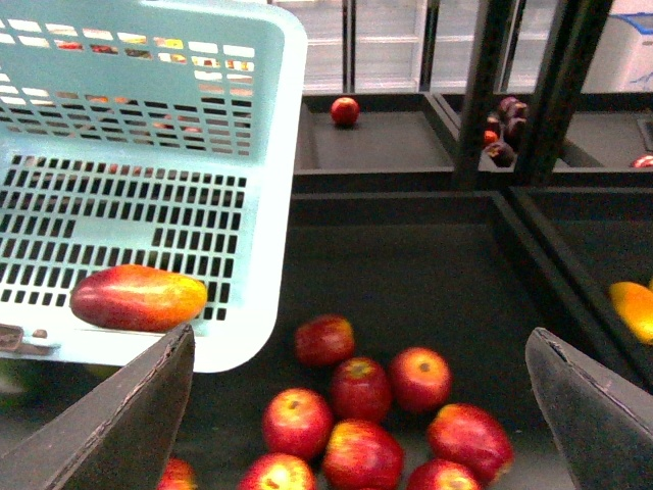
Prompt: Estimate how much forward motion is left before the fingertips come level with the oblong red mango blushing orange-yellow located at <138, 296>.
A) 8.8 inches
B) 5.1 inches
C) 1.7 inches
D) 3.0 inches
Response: A

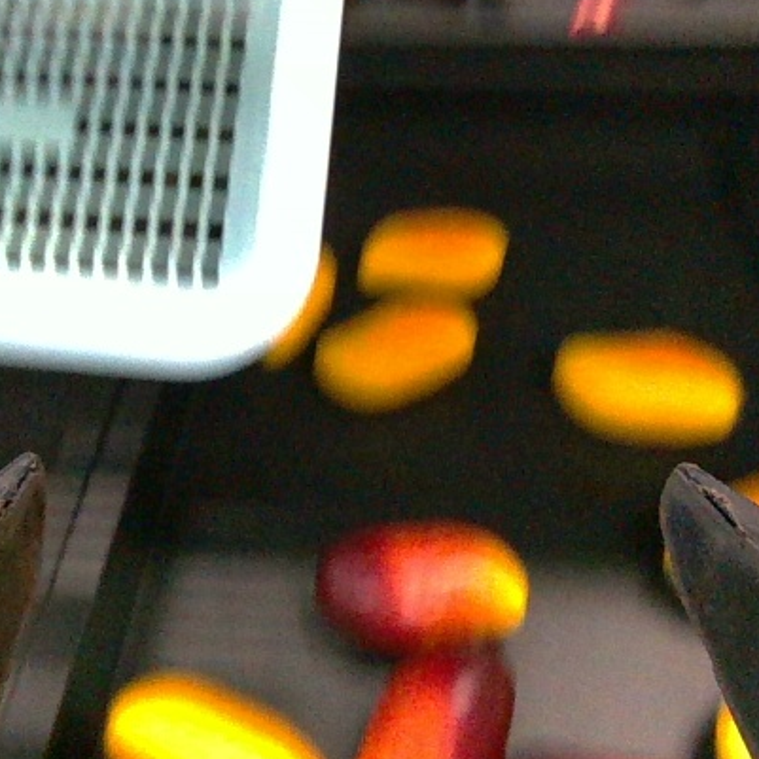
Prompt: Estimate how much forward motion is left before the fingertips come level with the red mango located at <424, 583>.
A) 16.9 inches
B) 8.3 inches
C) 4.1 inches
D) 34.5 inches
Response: B

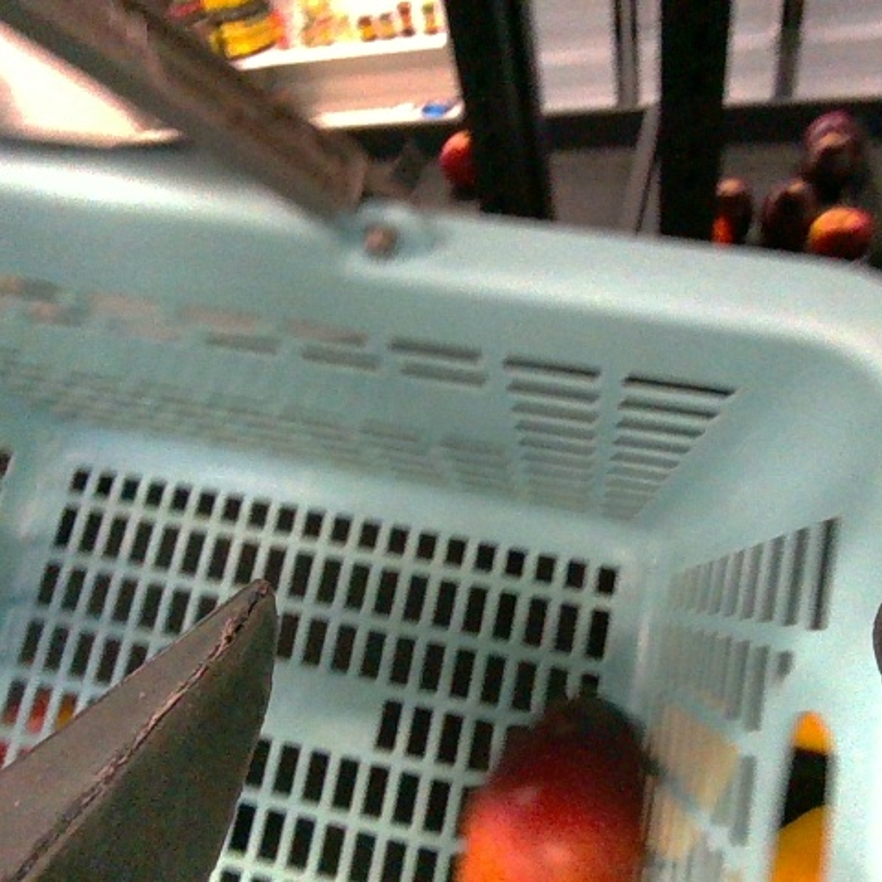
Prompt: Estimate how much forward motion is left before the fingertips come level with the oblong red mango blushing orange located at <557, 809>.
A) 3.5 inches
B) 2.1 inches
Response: A

